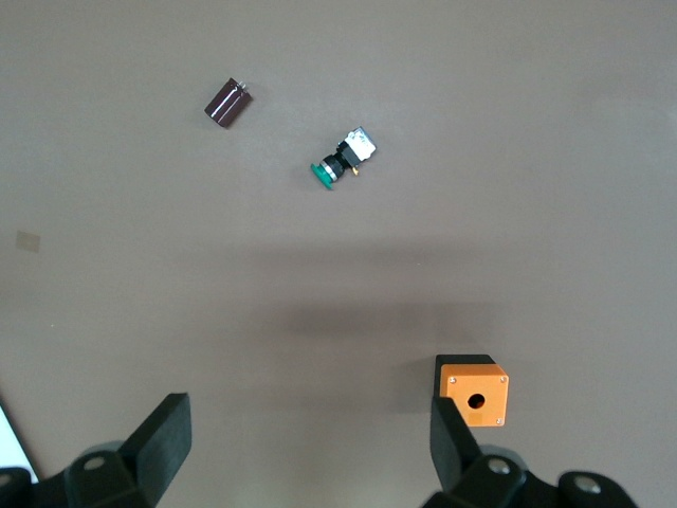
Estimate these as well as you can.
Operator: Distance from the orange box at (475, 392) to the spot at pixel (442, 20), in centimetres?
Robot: 45.7
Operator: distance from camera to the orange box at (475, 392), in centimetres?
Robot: 51.5
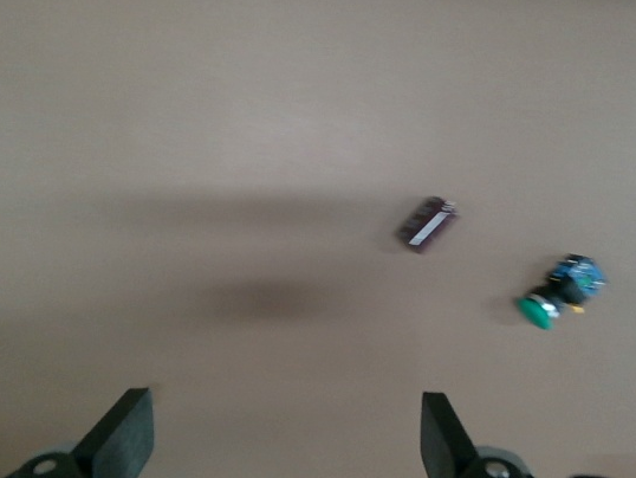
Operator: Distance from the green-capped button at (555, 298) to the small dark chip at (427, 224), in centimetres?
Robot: 15.0
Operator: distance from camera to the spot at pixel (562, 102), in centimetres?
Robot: 43.5
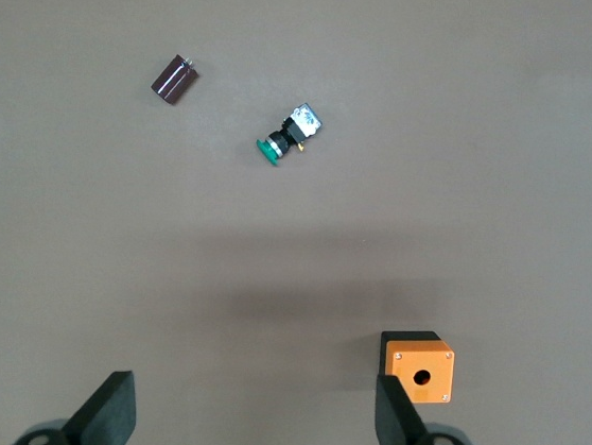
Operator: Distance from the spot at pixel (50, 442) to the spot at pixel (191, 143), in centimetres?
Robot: 45.1
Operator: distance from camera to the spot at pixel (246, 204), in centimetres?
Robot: 53.4
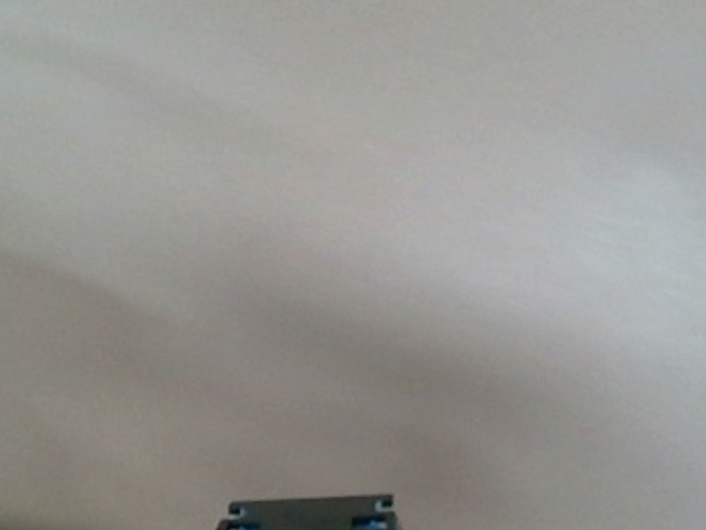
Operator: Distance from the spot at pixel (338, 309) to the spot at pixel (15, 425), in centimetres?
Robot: 19.1
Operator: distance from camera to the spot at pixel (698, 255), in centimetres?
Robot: 35.3
